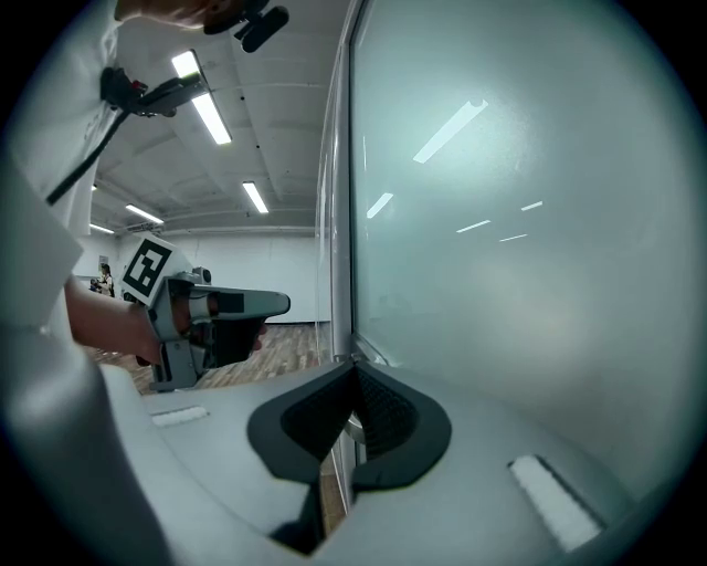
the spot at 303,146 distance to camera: 10.1 feet
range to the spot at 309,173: 12.7 feet
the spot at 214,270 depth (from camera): 13.6 feet
